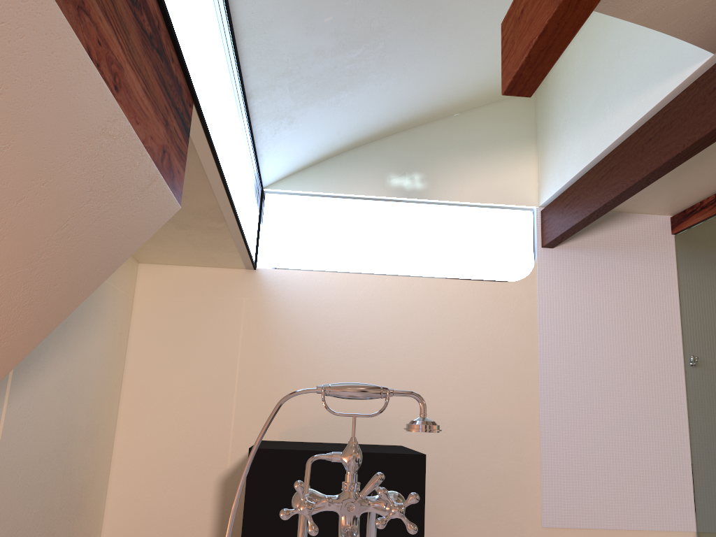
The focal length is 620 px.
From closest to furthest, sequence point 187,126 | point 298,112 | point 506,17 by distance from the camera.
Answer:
point 187,126 < point 506,17 < point 298,112

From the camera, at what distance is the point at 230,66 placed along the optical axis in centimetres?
288

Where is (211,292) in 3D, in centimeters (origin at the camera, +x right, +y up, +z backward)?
(-101, 0, -428)

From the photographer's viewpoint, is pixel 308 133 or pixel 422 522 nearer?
pixel 422 522

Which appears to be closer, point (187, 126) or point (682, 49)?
point (187, 126)

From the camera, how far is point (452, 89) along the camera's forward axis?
4337 mm

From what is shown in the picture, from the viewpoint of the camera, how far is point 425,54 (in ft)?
12.1

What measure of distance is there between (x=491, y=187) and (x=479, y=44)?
1.13 meters

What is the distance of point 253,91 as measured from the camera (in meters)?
3.21

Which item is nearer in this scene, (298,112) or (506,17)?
(506,17)

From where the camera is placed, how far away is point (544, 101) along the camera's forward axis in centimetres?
471

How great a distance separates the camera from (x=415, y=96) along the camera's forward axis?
421 cm

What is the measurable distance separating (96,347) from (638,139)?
3.20m

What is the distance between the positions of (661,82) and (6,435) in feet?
11.2

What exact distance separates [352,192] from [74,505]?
8.82 ft

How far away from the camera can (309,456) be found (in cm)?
304

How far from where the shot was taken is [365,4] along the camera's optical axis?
2977mm

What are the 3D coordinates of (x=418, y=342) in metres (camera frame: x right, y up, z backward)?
(0.42, -0.34, -4.33)

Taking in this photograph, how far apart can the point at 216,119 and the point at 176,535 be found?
8.87 feet

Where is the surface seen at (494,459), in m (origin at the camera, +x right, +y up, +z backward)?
(0.93, -1.13, -4.21)

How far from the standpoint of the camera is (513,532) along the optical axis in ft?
13.6

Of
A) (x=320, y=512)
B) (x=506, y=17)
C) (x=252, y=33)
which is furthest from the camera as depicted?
(x=320, y=512)

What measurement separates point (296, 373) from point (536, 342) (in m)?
1.71
